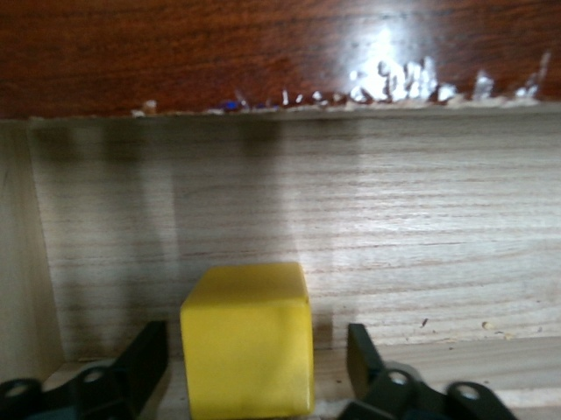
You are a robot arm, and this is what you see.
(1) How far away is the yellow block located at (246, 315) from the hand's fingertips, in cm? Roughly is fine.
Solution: 4
